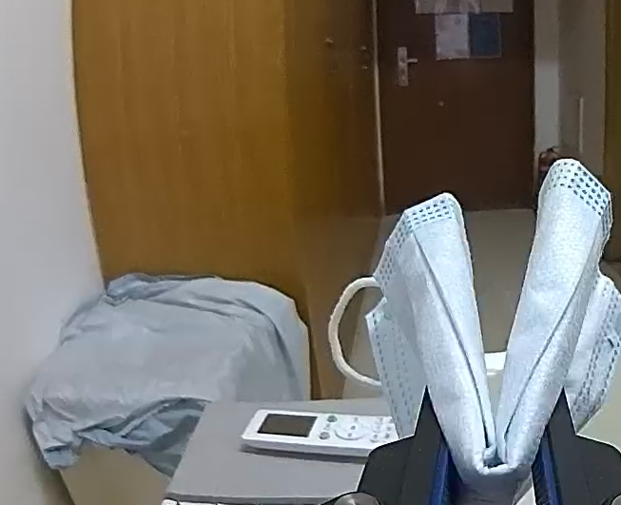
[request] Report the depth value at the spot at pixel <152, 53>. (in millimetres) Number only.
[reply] 1384
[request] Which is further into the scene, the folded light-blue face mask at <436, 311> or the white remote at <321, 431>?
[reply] white remote
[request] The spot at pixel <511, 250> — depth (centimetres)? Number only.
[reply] 310.8
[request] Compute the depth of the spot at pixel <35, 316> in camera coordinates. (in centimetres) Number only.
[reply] 128.0
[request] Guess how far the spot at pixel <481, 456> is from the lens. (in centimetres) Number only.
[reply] 8.8
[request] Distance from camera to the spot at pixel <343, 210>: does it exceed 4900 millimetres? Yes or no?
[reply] no
